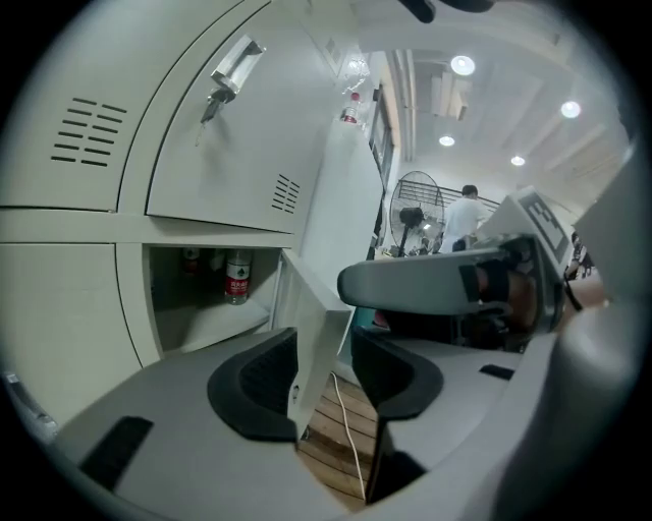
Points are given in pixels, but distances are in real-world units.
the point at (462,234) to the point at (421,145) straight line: 5.21 meters
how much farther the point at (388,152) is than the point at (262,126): 4.12 meters
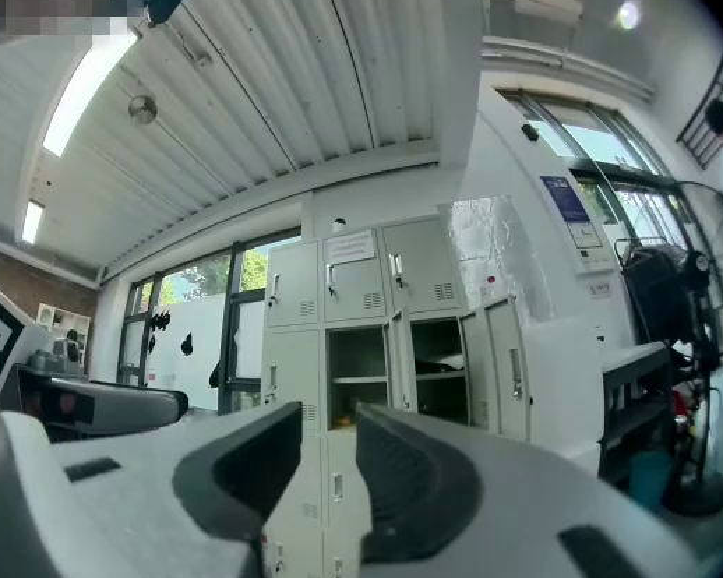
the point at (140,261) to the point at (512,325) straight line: 3.92 meters
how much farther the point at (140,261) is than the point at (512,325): 1.50 meters
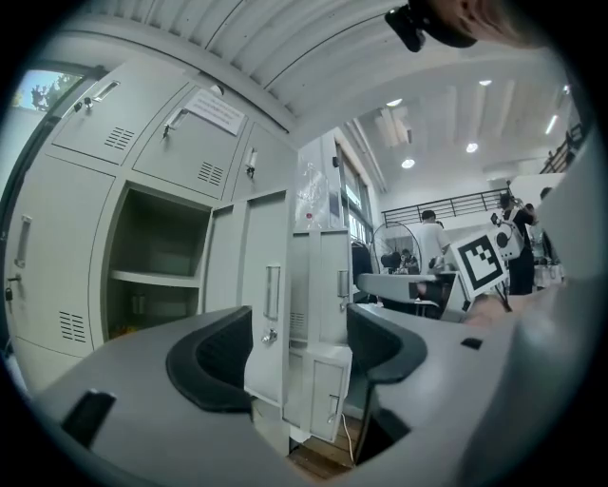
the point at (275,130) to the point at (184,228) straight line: 1.30 meters
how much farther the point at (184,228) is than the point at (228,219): 0.24 meters
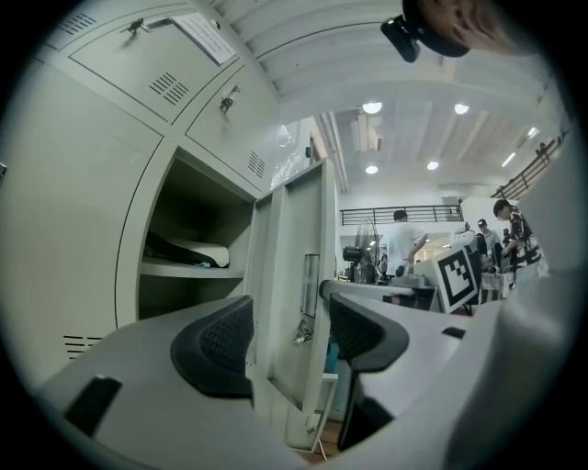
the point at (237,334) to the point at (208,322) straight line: 0.03 meters
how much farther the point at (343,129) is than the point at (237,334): 3.70 meters
